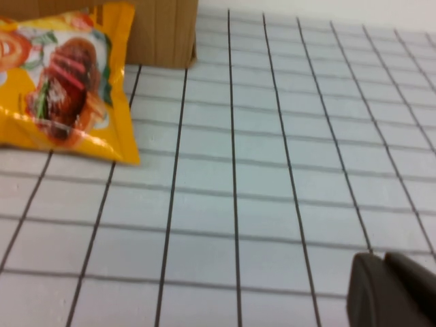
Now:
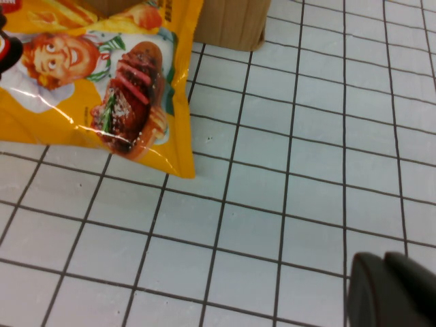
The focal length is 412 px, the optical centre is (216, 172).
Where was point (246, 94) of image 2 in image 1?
[185, 101]
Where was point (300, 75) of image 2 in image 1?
[234, 84]
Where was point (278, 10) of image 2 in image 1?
[207, 39]
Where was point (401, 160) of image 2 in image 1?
[339, 142]
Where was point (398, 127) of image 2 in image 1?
[330, 117]
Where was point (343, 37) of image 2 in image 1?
[268, 56]
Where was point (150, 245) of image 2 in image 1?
[97, 235]
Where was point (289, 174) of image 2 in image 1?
[236, 161]
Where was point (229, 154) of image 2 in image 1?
[174, 149]
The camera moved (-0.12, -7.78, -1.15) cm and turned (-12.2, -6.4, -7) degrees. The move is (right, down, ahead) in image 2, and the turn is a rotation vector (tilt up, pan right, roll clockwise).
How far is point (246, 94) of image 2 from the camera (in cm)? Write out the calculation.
In image 1: (185, 101)
Lens distortion: small
Corrected for the turn = (185, 101) rotated by (12.2, 6.4, 7) degrees = (246, 5)
Shift in y = 5 - 94 = -89 px
Pixels from centre = 5 - 172 = -167 px
Depth = (focal length * move down - pixels from centre * move ahead) / shift = (412 * (-7.78) - (-167) * (-1.15)) / (-89) = (-3205.36 - 192.05) / (-89) = -3397.41 / (-89) = 38.2 cm
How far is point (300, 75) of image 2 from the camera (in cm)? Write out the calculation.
In image 1: (234, 84)
Lens distortion: small
Corrected for the turn = (234, 84) rotated by (12.2, 6.4, 7) degrees = (301, -9)
Shift in y = -9 - 75 = -84 px
Pixels from centre = -9 - 172 = -181 px
Depth = (focal length * move down - pixels from centre * move ahead) / shift = (412 * (-7.78) - (-181) * (-1.15)) / (-84) = (-3205.36 - 208.15) / (-84) = -3413.51 / (-84) = 40.6 cm
